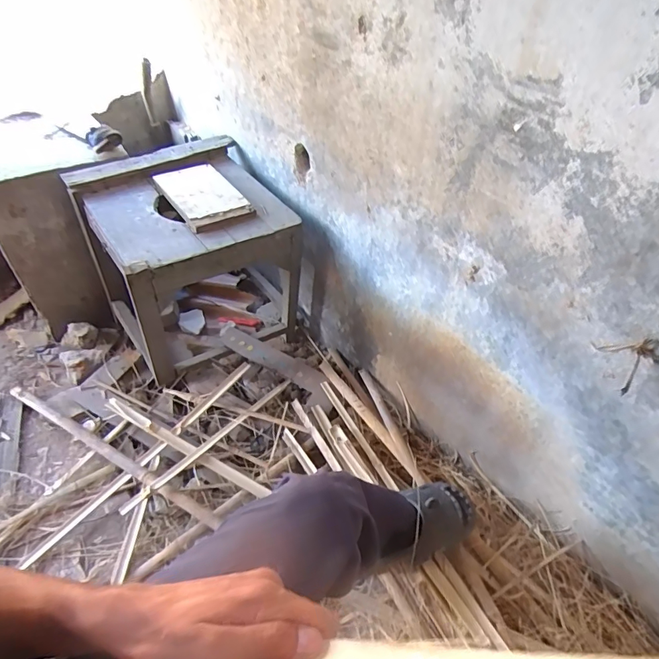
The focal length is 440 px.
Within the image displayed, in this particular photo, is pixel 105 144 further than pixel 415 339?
Yes

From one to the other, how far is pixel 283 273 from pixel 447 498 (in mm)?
800

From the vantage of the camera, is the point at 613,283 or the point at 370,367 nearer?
the point at 613,283

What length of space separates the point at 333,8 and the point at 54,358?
1120 mm

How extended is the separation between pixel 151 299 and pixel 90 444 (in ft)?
1.263

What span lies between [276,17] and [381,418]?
95.8 cm

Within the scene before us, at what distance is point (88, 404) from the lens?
1120 millimetres

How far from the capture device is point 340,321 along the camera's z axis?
125.1cm

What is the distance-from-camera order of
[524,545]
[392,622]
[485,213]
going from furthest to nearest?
[524,545]
[392,622]
[485,213]

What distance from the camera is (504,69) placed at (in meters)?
0.610

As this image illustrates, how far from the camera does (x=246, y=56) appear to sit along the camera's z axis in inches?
43.79

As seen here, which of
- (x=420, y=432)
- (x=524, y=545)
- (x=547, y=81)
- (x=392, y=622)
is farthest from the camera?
(x=420, y=432)

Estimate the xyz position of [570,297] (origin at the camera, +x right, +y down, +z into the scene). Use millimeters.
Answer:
(369, -49, 677)

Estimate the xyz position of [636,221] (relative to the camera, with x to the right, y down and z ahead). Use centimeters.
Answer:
(38.9, -13.8, 56.2)

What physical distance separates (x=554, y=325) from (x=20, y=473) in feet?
3.766

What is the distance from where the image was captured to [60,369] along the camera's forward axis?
1.229 metres

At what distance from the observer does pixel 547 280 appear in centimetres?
68.9

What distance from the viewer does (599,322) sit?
65.7cm

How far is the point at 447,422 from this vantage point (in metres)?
1.062

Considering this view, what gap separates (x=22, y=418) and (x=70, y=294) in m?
0.377

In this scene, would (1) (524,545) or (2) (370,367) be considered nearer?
(1) (524,545)

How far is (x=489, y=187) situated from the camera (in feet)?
2.301

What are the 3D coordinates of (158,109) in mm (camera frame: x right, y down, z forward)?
(-545, -701, 1412)
